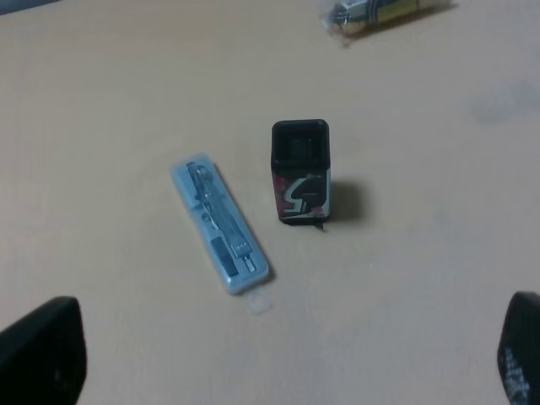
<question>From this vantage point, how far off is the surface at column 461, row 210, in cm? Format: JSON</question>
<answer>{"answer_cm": 40.8}</answer>
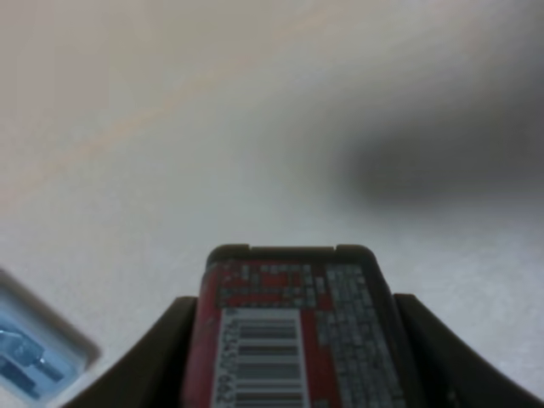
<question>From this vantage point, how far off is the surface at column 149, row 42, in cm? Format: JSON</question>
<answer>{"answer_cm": 20.4}</answer>
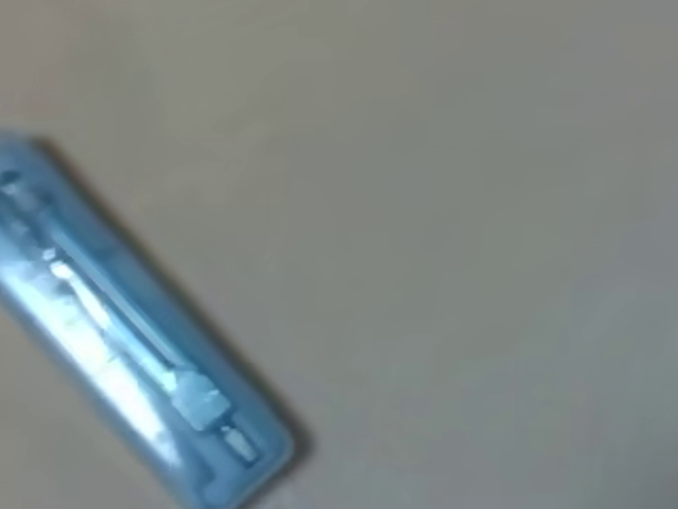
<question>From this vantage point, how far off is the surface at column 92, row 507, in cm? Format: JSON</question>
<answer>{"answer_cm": 37.5}</answer>
